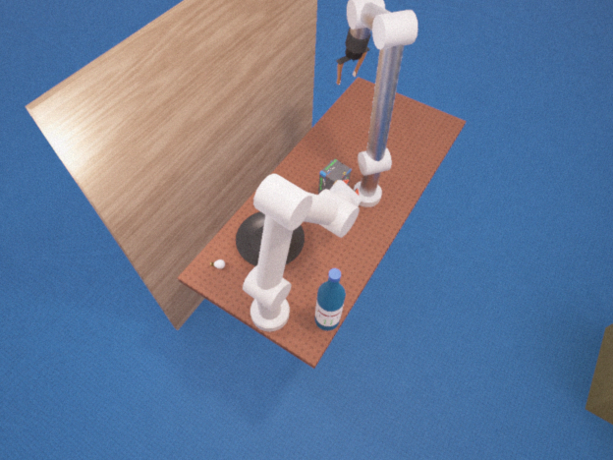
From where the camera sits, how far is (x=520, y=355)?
6.840 feet

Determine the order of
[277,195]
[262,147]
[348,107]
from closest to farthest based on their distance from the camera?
[277,195] < [348,107] < [262,147]

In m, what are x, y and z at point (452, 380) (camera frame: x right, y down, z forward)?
(0.691, 0.714, 2.011)

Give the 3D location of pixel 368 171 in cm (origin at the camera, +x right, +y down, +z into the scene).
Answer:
(20.2, -18.9, 137.7)

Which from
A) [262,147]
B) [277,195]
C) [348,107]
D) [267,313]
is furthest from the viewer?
[262,147]

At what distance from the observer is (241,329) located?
212.4cm

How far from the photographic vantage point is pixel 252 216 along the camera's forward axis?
4.851 ft

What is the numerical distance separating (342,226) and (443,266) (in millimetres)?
1470

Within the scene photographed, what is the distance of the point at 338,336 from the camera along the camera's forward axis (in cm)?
211.6

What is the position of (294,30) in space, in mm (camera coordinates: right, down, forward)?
(-50, -812, 1740)

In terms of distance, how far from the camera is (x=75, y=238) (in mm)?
2393

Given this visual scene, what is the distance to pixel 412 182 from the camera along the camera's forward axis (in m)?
1.607

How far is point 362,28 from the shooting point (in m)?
1.239

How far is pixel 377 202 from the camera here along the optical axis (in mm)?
1539

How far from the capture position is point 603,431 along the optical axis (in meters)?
1.905

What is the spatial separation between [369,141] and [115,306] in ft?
5.245

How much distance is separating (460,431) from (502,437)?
185mm

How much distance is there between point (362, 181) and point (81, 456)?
5.412 ft

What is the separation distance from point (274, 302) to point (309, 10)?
1.287m

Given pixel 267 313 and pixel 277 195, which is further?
pixel 267 313

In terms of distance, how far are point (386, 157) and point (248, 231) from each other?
52.3 centimetres

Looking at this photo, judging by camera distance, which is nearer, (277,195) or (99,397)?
(277,195)

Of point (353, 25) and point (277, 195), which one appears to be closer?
point (277, 195)
